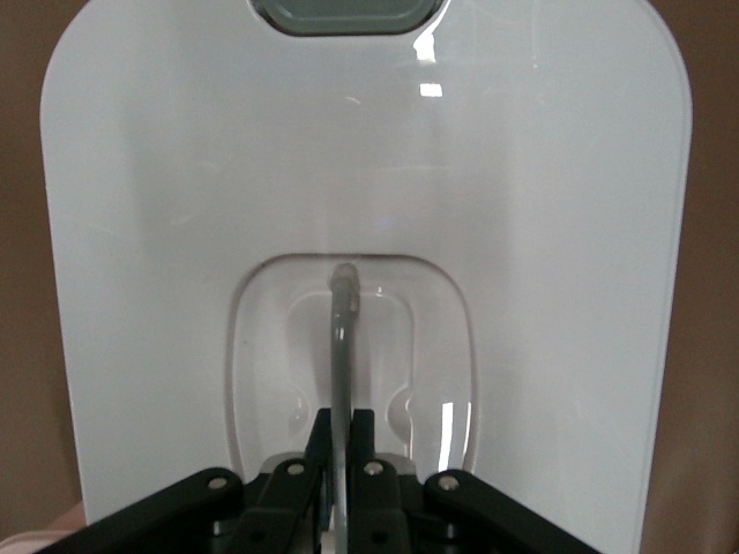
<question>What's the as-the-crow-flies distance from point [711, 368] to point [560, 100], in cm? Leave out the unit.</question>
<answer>38</answer>
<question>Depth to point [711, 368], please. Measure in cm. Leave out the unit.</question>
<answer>40</answer>
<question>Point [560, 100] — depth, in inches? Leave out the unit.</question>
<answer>6</answer>
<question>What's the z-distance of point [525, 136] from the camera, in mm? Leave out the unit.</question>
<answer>150</answer>
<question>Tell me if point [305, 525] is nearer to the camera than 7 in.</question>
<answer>Yes</answer>
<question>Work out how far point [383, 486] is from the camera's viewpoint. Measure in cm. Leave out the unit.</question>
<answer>11</answer>
